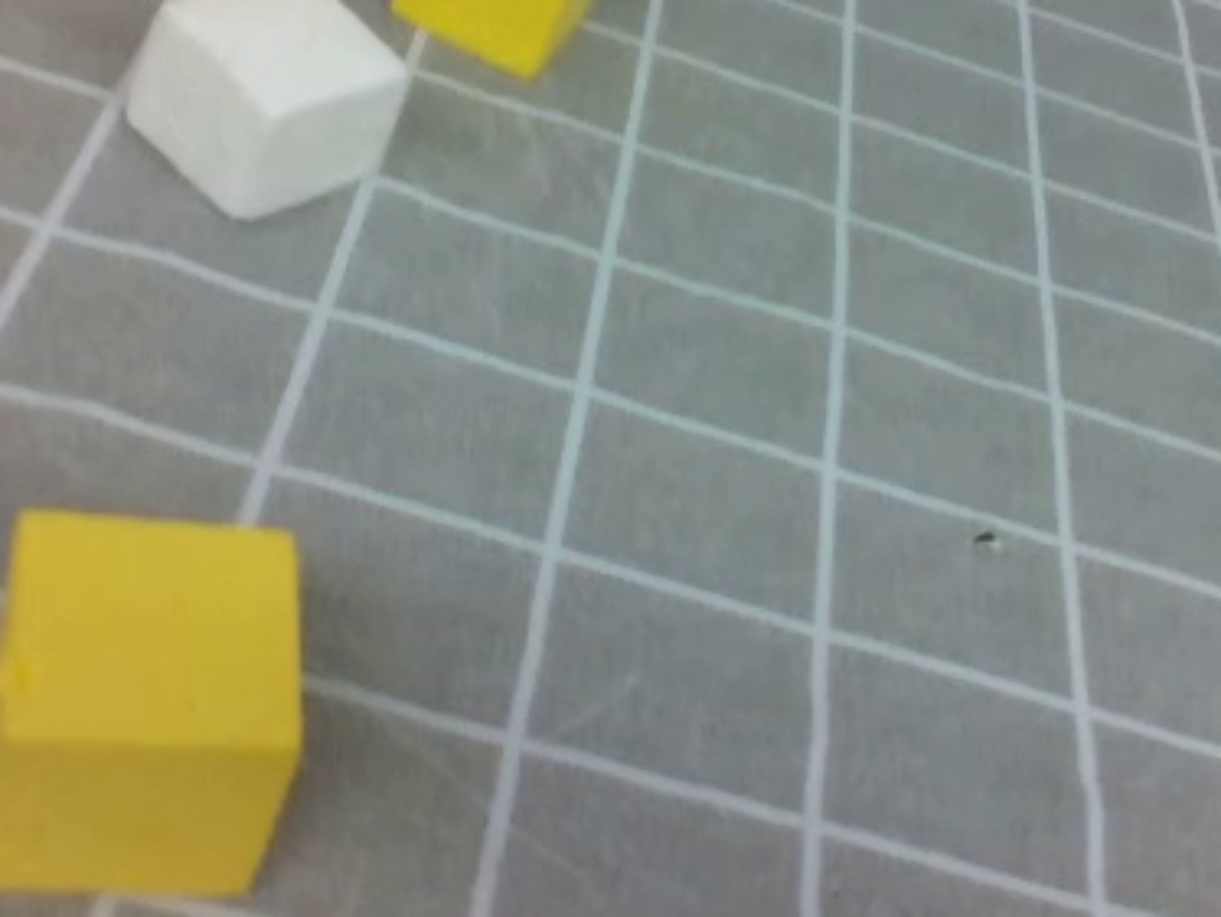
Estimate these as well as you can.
In camera coordinates, the white cube at [266, 86] has a depth of 13.8 inches.
The breadth of the white cube at [266, 86] is about 1.8 inches.
